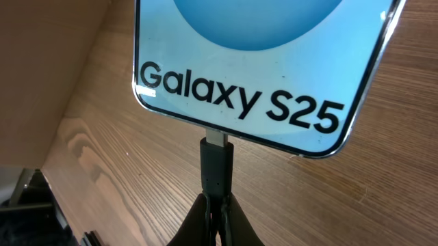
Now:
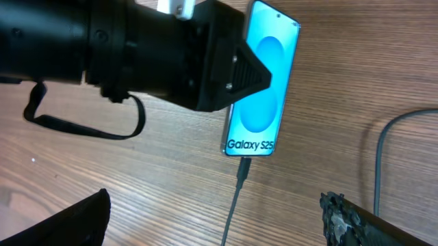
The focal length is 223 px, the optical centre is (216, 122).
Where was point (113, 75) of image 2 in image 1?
moved
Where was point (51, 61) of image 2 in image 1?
moved
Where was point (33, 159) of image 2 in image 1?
[127, 153]
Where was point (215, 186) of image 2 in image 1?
out of view
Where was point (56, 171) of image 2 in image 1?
[141, 170]
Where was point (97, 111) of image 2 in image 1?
[194, 133]
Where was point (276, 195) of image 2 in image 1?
out of view
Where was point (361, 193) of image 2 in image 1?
out of view
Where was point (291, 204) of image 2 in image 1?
out of view
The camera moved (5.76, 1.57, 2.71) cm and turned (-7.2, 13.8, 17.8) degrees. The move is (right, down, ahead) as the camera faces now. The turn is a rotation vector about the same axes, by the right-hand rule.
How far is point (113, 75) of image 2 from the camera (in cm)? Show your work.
Match in image 1: it moved, so can't triangulate
Estimated depth ≈ 12.7 cm
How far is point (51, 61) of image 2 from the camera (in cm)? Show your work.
Match in image 1: it moved, so can't triangulate
Estimated depth ≈ 11.0 cm
